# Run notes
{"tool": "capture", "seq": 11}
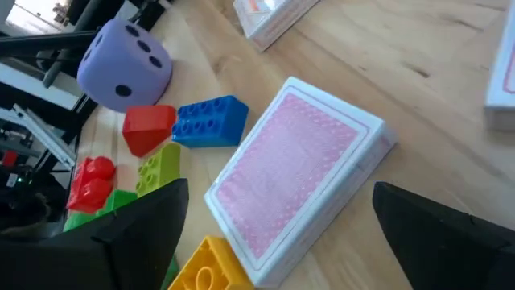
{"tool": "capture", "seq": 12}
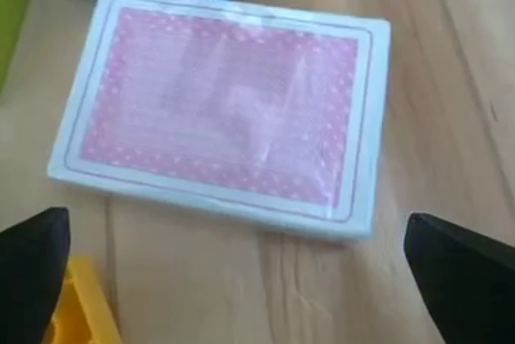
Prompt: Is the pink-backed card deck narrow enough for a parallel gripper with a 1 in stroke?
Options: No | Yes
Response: No

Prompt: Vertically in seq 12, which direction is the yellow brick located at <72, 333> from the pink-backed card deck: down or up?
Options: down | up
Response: down

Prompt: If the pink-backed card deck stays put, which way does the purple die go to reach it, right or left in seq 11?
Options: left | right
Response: right

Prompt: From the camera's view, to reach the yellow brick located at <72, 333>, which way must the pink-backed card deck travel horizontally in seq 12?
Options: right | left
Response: left

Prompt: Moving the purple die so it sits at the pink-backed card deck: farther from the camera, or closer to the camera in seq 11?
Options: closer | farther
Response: closer

